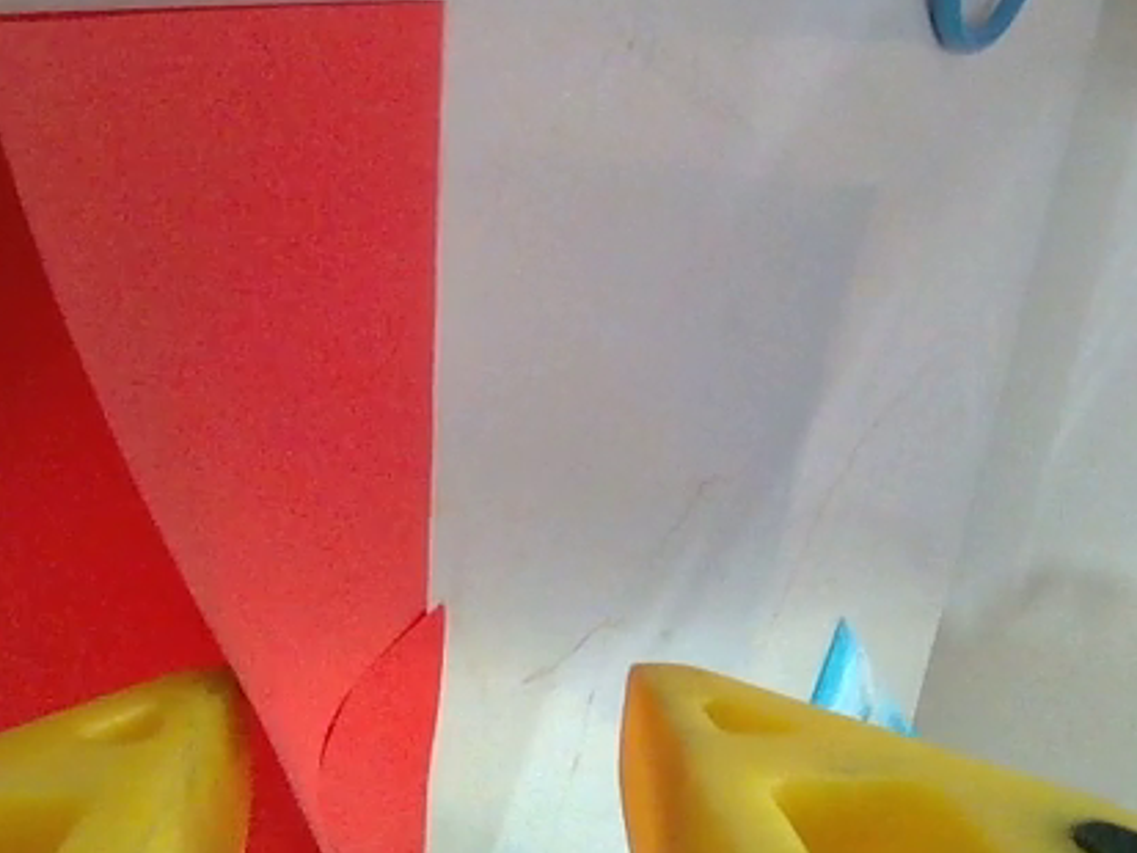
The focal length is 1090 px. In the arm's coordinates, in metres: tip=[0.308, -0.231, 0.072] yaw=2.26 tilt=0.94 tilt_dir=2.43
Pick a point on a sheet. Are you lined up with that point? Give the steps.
Sheet: pixel (86, 348)
Where the gripper would land if lowered vertically: (67, 544)
Error right in the picture ~ 0.006 m
Error up in the picture ~ 0.023 m
Picture right, in the arm's axes = (cos(yaw), sin(yaw)) = (cos(2.26), sin(2.26)) = (-0.636, 0.772)
Picture up, in the arm's axes = (-sin(yaw), cos(yaw)) = (-0.772, -0.636)
Move = error right * picture right + error up * picture up = 0.006 * (-0.636, 0.772) + 0.023 * (-0.772, -0.636) = (-0.022, -0.010) m
Target = tip + move = (0.308, -0.231) + (-0.022, -0.010) = (0.286, -0.241) m
Distance to move = sqrt((-0.022)**2 + (-0.010)**2) = 0.024 m
Lined up (within 0.02 m)? 0.024 >= 0.02, so no
